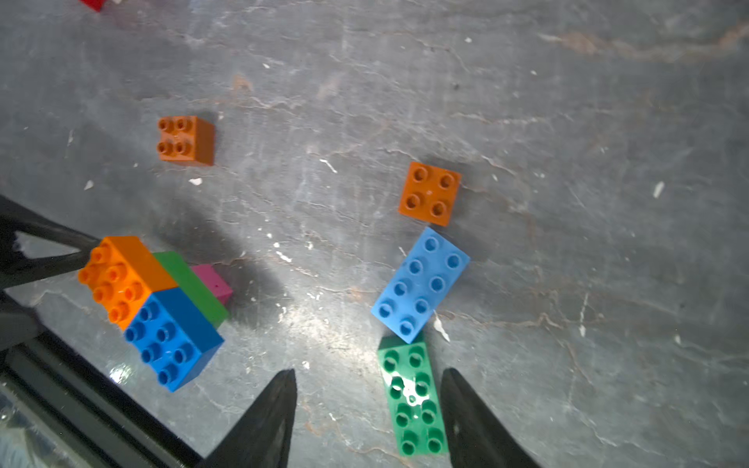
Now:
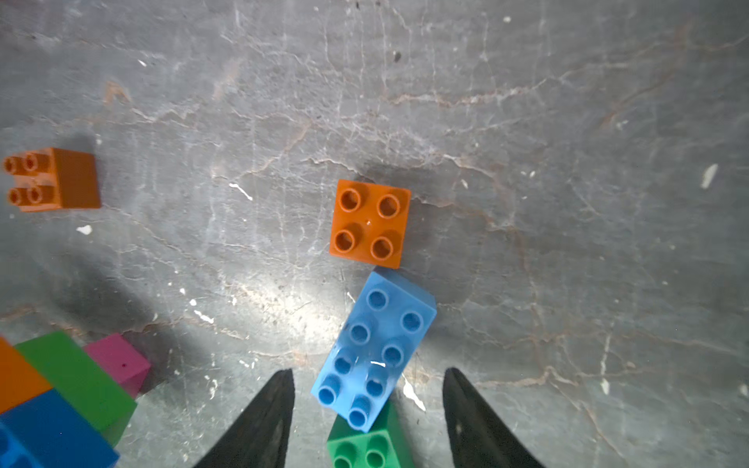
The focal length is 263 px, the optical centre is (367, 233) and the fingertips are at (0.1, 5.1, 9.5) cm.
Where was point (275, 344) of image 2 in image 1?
[338, 282]
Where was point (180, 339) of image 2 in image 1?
[261, 273]
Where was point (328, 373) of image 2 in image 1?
[387, 295]
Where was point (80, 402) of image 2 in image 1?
[196, 301]
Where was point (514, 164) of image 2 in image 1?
[530, 168]
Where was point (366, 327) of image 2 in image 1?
[420, 263]
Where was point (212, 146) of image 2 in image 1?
[310, 130]
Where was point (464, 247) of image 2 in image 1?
[490, 222]
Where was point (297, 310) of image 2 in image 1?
[358, 257]
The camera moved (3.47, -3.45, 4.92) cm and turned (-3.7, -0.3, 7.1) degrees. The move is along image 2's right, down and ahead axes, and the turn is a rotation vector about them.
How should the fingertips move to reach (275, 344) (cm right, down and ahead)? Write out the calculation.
In image 1: (338, 282)
Lens distortion: small
Without the rotation = (338, 282) rotated by (3.7, 0.3, -7.1) degrees = (345, 268)
Disparity in y = 268 - 344 = -76 px
Pixels from centre = 268 - 233 = 35 px
Depth = (focal length · move down - pixels from centre · move ahead) / disparity = (263 · (-3.45) - 35 · 4.92) / (-76) = (-907.35 - 172.2) / (-76) = -1079.55 / (-76) = 14.2 cm
Right of the camera ≈ -5.0 cm
Down from the camera ≈ 5.6 cm
Offset = (right, down, depth) - fingertips = (-5.0, 5.6, 14.2) - (0.1, 5.1, 9.5) = (-5.1, 0.5, 4.7) cm
Between the fingers? no
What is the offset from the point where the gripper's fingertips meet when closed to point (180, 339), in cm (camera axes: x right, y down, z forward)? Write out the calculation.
In image 1: (261, 273)
Lens distortion: small
Without the rotation = (261, 273) rotated by (3.7, 0.3, -7.1) degrees = (268, 268)
Disparity in x = 268 - 180 = 88 px
Pixels from centre = 268 - 367 = -99 px
Depth = (focal length · move right - pixels from centre · move ahead) / disparity = (263 · 3.47 - (-99) · 4.92) / 88 = (912.61 - (-487.08)) / 88 = 1399.69 / 88 = 15.9 cm
Right of the camera ≈ -11.3 cm
Down from the camera ≈ 6.0 cm
Offset = (right, down, depth) - fingertips = (-11.3, 6.0, 15.9) - (0.1, 5.1, 9.5) = (-11.4, 0.9, 6.4) cm
Between the fingers? no
